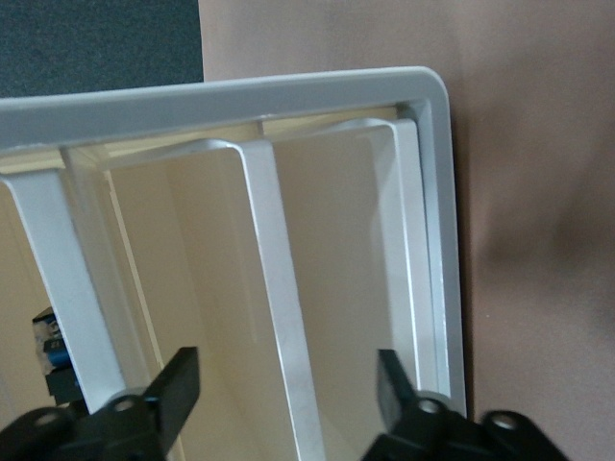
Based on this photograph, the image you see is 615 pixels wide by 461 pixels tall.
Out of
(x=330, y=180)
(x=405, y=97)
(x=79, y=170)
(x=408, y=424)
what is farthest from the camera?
(x=330, y=180)

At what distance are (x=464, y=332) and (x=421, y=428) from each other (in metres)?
0.10

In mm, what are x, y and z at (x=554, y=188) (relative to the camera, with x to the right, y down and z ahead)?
(89, -17, 135)

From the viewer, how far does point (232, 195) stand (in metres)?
0.19

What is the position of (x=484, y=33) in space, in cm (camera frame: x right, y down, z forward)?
(6.9, -8.0, 14.7)

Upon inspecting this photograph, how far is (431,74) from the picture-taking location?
0.15 m

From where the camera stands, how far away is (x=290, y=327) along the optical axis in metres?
0.14

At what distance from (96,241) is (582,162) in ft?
0.55

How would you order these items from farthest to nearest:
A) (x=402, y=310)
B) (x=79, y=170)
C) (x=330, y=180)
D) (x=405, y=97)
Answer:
(x=330, y=180), (x=402, y=310), (x=405, y=97), (x=79, y=170)

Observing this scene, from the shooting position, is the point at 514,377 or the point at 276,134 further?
the point at 514,377

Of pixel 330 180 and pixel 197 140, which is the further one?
pixel 330 180

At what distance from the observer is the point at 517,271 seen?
0.16 metres

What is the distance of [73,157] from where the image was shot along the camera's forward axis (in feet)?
0.39

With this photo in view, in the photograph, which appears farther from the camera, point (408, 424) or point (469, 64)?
point (469, 64)

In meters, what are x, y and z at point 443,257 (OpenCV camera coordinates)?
(0.061, 0.011, 0.169)

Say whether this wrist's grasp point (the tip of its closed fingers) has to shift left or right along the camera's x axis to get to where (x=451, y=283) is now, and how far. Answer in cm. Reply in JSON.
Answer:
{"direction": "right", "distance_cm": 7.6}

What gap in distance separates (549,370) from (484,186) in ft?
0.26

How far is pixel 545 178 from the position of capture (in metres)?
0.14

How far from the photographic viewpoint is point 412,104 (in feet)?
0.51

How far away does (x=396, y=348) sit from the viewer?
0.647 feet

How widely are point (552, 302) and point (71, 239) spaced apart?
6.83 inches

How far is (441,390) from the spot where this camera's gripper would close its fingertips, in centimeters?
8.2

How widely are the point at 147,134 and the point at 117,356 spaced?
0.08 m

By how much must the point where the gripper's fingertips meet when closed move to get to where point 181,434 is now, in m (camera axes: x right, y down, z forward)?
(-0.111, 0.125, 0.181)

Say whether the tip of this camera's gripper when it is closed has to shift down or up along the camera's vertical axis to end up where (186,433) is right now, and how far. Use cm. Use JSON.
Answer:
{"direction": "down", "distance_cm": 12.7}

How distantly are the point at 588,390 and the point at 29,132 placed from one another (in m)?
0.21

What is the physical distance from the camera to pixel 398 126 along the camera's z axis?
6.16 inches
